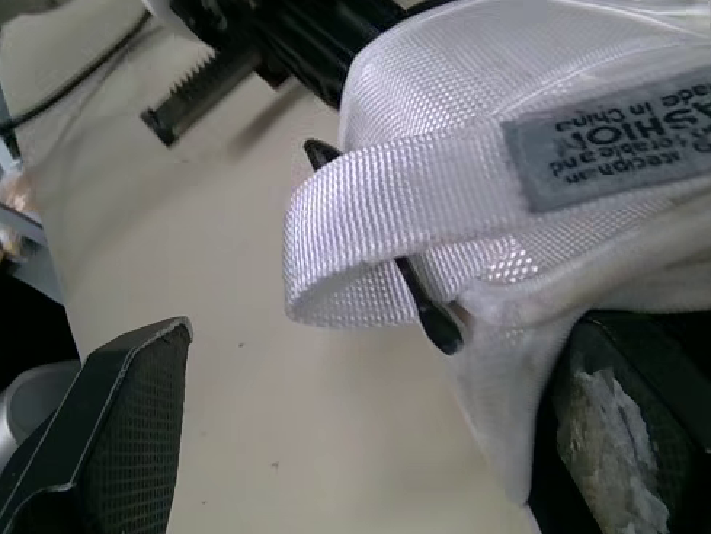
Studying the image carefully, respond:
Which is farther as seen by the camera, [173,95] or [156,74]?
[156,74]

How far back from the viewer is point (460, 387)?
9.5cm

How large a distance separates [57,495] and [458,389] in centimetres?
6.3

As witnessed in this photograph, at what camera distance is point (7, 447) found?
0.331 m

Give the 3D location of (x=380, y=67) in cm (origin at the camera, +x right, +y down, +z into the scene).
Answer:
(0.5, -4.4, 12.8)

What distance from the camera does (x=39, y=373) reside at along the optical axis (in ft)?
1.251

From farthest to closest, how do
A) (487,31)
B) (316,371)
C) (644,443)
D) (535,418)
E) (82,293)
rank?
(82,293)
(316,371)
(487,31)
(535,418)
(644,443)

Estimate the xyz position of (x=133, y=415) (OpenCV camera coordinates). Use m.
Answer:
(-0.029, 0.019, 0.071)

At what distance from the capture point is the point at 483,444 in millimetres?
98

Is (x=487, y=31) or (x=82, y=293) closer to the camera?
(x=487, y=31)

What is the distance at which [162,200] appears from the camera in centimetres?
24.3

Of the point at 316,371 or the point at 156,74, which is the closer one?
the point at 316,371

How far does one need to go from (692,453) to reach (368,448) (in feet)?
0.343

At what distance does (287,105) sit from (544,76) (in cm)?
15.4

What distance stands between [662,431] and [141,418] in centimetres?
6.5

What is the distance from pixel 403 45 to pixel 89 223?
190 millimetres

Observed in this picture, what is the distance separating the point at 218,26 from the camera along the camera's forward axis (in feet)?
0.615

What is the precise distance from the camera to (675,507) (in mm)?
66

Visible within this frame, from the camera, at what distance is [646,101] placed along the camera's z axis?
0.081 metres

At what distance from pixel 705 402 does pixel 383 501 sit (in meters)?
0.101

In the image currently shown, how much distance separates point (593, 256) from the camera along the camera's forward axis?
7.7 centimetres

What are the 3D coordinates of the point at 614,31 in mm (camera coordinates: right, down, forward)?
(46, -42, 104)

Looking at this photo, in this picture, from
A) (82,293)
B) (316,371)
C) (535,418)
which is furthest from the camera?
(82,293)
